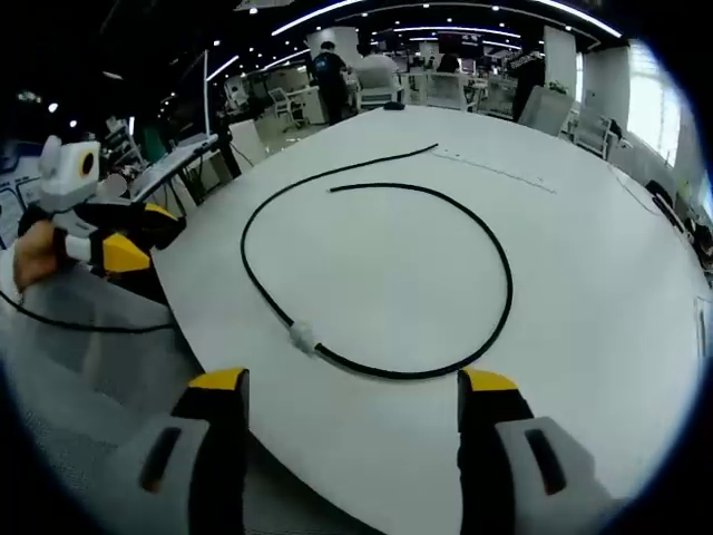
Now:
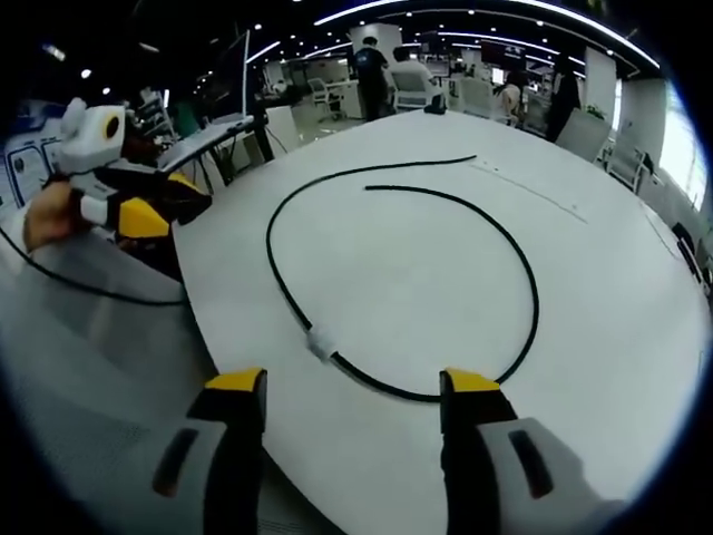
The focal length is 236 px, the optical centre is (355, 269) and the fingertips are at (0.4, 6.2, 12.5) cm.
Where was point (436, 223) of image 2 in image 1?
[403, 214]
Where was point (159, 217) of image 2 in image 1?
[140, 251]
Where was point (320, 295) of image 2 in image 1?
[300, 295]
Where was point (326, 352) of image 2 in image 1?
[310, 345]
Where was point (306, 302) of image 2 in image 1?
[287, 303]
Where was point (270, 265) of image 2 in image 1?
[248, 274]
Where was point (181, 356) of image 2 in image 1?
[177, 380]
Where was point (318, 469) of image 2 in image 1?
[318, 466]
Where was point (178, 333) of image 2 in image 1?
[172, 358]
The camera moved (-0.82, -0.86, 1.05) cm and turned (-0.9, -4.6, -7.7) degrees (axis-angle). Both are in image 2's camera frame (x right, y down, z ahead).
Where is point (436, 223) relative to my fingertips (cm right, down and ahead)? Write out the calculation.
Match in image 1: (403, 214)
Lens distortion: small
Without the rotation = (403, 214) rotated by (0.9, 4.6, 7.7) degrees = (431, 217)
Disparity in y = 217 − 223 = -6 px, too small to triangulate
Depth by eye ≈ 31.3 cm
Right of the camera ≈ 11.4 cm
Down from the camera ≈ -6.4 cm
Offset = (right, down, depth) − fingertips = (11.4, -6.4, 31.3) − (0.4, 6.2, 12.5) = (11.0, -12.6, 18.8) cm
Between the fingers? no
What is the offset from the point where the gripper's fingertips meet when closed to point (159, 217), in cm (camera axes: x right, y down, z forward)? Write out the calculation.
Match in image 1: (140, 251)
Lens distortion: too large to triangulate
Depth by eye ≈ 13.6 cm
Right of the camera ≈ -15.5 cm
Down from the camera ≈ -4.1 cm
Offset = (right, down, depth) − fingertips = (-15.5, -4.1, 13.6) − (0.4, 6.2, 12.5) = (-15.9, -10.3, 1.1) cm
Between the fingers? no
